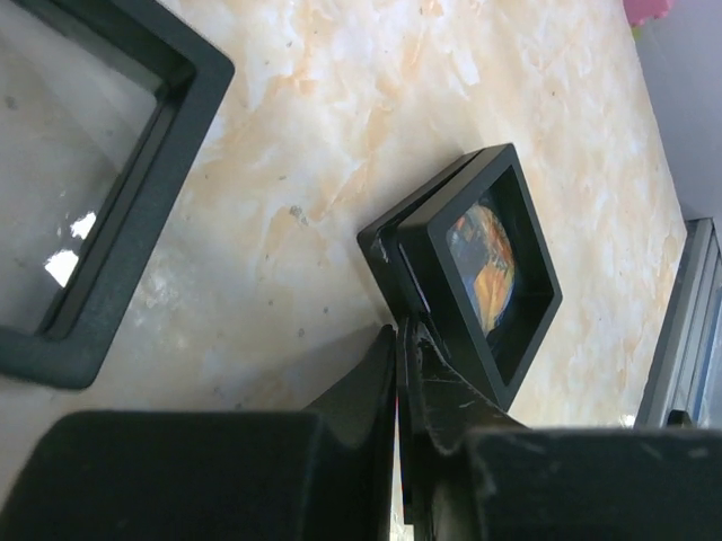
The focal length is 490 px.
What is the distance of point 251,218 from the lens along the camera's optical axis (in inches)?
4.91

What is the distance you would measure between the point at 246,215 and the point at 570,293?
0.181 meters

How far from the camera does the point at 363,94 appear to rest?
0.499 feet

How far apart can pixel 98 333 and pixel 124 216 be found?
0.020 meters

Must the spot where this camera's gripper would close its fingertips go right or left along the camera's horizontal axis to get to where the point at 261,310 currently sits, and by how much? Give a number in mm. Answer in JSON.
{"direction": "left", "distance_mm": 38}

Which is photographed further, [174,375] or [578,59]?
[578,59]

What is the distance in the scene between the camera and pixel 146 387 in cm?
10.7

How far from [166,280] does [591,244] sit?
0.750 feet

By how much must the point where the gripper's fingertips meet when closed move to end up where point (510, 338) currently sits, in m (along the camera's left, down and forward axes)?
(-0.041, 0.005, 0.023)

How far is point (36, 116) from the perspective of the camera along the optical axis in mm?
96

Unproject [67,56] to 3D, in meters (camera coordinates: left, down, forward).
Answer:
(0.057, -0.042, 0.099)

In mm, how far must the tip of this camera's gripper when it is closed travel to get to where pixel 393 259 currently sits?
24

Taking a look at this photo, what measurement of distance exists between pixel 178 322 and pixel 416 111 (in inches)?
4.18

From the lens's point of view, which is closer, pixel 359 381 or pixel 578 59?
pixel 359 381

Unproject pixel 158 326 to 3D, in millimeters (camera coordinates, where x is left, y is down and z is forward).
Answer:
(43, 12, 109)

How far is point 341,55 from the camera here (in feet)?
0.481

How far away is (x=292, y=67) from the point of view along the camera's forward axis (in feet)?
0.443

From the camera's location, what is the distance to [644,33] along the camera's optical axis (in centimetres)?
38.3

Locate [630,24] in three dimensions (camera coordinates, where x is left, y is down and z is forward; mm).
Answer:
(-206, -189, 353)

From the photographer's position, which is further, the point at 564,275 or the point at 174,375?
the point at 564,275

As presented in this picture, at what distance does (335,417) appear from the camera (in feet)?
0.261

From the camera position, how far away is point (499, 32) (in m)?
0.208

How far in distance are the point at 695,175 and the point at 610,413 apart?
0.962 ft

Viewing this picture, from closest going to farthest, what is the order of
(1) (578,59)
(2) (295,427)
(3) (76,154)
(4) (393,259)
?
(2) (295,427) < (3) (76,154) < (4) (393,259) < (1) (578,59)

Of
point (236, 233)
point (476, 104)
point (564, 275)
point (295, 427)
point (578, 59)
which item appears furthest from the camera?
point (578, 59)

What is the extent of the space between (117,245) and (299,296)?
0.178 ft

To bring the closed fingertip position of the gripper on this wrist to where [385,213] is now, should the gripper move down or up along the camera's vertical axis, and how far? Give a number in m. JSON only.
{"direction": "up", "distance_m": 0.037}
